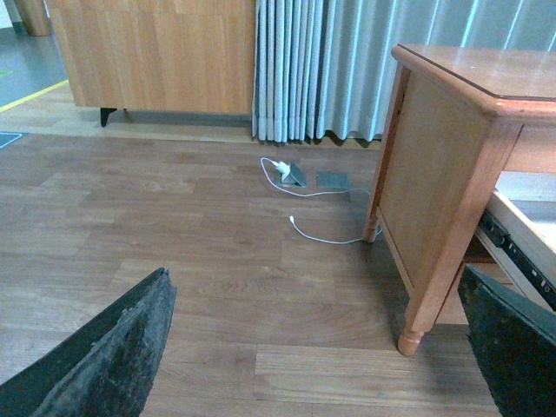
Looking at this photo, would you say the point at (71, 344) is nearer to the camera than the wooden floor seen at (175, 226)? Yes
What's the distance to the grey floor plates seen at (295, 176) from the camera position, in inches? It's roughly 51.4 inches from the lens.
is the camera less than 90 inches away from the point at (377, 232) Yes
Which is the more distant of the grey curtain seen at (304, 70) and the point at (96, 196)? The grey curtain seen at (304, 70) is the farther one.
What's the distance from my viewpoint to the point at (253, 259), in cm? About 93.5 centimetres.
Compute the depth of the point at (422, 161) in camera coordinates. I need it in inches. That's 24.2 inches.
